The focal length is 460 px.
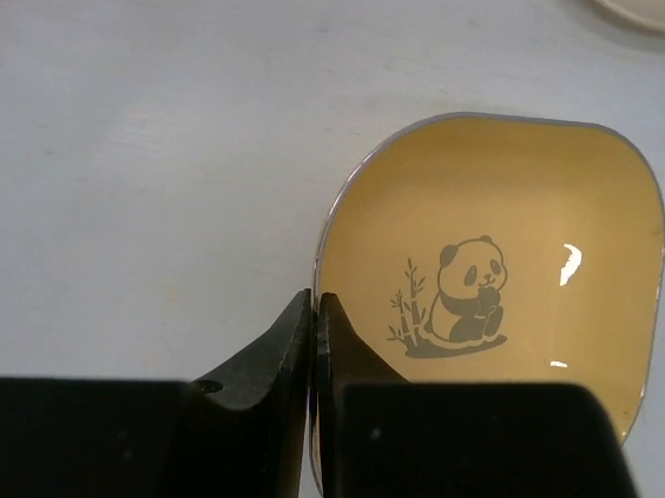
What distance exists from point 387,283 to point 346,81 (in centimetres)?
11.7

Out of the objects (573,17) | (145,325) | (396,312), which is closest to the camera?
(396,312)

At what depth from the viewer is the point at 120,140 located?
0.850 feet

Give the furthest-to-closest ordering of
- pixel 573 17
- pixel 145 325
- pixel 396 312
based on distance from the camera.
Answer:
pixel 145 325 > pixel 573 17 > pixel 396 312

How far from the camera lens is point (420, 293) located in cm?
18.8

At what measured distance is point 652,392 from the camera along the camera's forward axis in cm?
22.6

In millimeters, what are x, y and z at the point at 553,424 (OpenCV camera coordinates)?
(15, 12, 32)

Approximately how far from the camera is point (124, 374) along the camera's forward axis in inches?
10.34

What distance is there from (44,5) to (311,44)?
0.518 ft

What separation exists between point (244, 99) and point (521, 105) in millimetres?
144

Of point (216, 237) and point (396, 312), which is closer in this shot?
point (396, 312)

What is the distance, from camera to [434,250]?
0.619 feet

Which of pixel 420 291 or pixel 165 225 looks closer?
pixel 420 291

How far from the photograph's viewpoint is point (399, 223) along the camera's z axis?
185 mm

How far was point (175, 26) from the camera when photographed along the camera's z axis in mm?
253

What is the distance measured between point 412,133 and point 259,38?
120 mm

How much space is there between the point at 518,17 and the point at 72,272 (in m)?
0.28

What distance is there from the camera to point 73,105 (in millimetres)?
262

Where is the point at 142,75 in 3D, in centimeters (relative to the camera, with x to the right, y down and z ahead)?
(-10.6, -9.6, 25.7)

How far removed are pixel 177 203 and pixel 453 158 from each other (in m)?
0.15

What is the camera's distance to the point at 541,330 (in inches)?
7.83

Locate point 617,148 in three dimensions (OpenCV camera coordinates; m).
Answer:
(0.116, -0.041, 0.186)
